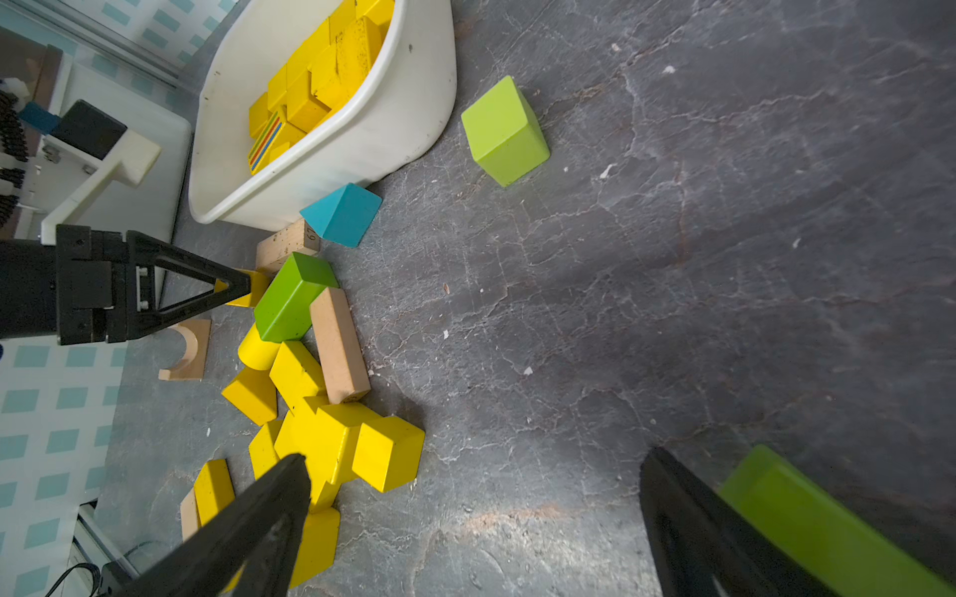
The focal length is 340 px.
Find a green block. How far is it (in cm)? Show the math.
Position in the image: (502, 129)
Edges: (472, 153), (533, 114)
Size in pixels = √((533 − 472)² + (153 − 114)²) = 72 px
True size ≈ 3.3 cm
Depth = focal length × true size / size in pixels = 340 × 3.3 / 72 = 15.6 cm
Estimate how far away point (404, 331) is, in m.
0.211
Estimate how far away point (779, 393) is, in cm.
11.4
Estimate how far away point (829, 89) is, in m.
0.119
